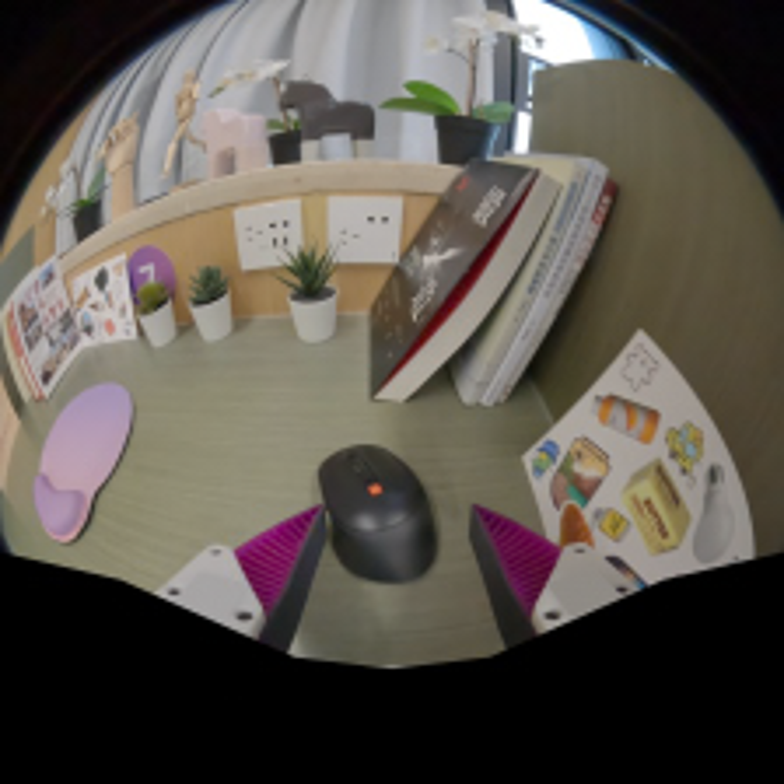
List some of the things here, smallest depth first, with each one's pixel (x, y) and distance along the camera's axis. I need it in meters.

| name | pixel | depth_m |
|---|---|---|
| white power socket | [211, 582] | 0.071 |
| black computer mouse | [383, 519] | 0.176 |
| book | [488, 218] | 0.192 |
| book | [561, 278] | 0.205 |
| book | [484, 351] | 0.260 |
| white power socket | [264, 232] | 0.319 |
| small potted succulent | [208, 288] | 0.320 |
| small potted succulent | [155, 306] | 0.325 |
| white power socket | [362, 229] | 0.332 |
| small potted succulent | [313, 302] | 0.360 |

